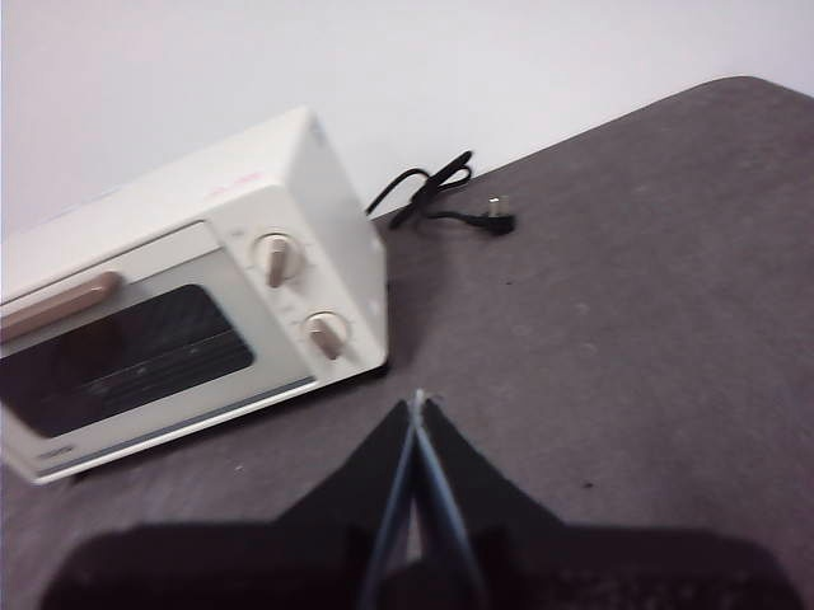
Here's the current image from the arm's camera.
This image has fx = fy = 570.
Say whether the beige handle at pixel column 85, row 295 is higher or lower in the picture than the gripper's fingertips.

higher

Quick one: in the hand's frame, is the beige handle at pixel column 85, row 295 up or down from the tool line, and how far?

down by 0.066 m

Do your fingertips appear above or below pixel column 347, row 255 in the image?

below

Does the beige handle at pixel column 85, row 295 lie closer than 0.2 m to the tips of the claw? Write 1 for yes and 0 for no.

0

